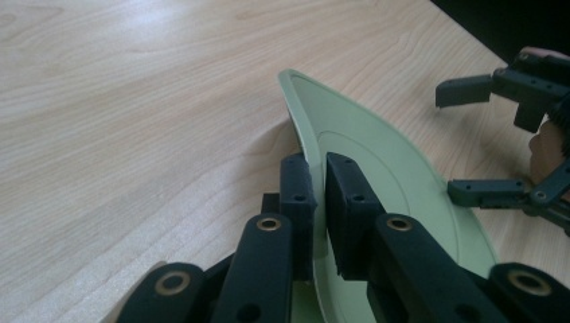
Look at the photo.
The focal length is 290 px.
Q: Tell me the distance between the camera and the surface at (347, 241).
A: ~7.9 cm
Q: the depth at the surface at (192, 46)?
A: ~21.0 cm
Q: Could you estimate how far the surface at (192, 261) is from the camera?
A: ~14.2 cm
